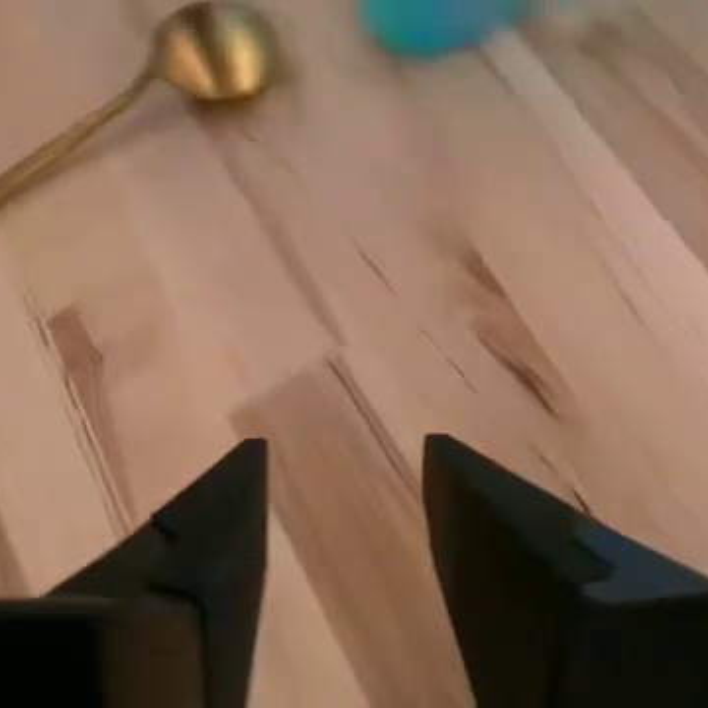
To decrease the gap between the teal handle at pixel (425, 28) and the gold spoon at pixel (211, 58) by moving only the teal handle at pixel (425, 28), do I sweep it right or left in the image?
Left.

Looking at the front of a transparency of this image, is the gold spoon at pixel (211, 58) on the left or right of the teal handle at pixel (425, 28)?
Left.

